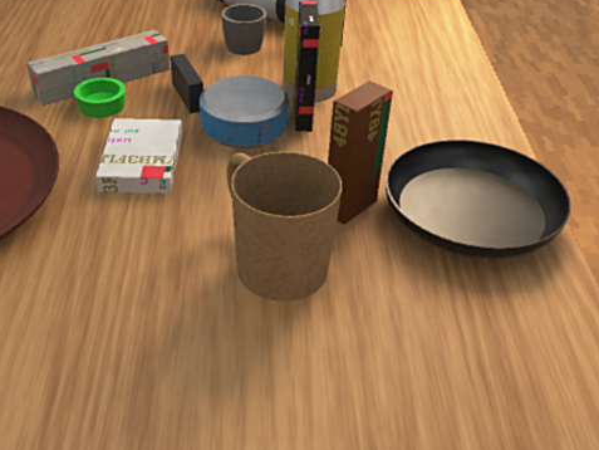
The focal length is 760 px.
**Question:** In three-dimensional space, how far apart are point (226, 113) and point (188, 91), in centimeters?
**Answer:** 6.9

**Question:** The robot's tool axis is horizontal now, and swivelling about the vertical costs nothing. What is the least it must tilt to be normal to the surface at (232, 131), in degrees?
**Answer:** 0

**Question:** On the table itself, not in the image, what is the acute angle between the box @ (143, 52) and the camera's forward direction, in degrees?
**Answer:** 52

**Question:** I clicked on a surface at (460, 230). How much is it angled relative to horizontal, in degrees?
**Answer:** 0

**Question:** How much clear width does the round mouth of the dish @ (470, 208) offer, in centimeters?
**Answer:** 14.6

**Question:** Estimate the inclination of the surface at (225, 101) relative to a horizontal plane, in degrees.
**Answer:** 0

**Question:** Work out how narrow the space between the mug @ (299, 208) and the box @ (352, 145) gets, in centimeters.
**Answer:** 3.6

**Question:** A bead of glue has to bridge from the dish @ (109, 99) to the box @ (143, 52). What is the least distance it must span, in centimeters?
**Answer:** 0.6

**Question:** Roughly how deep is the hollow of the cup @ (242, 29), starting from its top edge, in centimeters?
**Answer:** 3.7

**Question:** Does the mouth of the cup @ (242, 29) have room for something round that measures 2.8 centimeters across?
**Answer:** Yes.

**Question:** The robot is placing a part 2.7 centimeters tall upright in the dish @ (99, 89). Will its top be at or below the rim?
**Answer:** No.

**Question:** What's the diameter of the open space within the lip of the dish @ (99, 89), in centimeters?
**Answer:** 4.1

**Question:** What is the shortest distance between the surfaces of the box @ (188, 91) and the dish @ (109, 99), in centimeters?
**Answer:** 5.4

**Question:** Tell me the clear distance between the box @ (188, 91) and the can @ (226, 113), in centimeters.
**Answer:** 0.6

